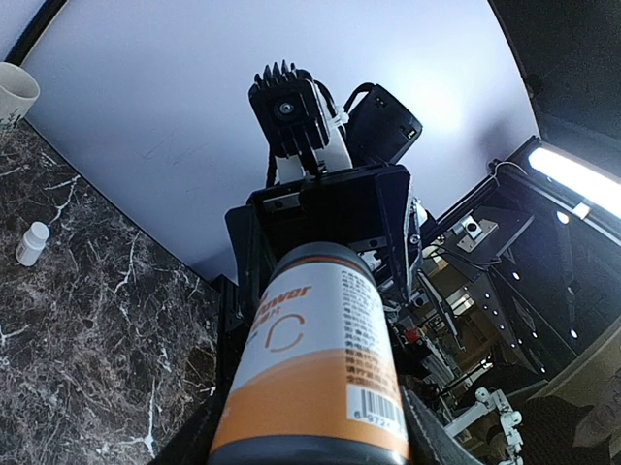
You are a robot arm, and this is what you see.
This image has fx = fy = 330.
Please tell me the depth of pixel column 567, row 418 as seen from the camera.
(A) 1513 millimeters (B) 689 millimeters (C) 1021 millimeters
(B)
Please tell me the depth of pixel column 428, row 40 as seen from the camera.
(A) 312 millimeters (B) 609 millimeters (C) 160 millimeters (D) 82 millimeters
(B)
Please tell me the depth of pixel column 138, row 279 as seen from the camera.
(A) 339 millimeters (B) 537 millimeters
(B)
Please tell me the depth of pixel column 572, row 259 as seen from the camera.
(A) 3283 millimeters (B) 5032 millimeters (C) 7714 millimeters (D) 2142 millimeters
(A)
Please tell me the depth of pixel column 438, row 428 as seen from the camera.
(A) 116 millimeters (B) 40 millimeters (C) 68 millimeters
(C)
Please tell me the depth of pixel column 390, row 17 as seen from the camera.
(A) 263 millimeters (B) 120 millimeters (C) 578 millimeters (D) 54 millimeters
(C)
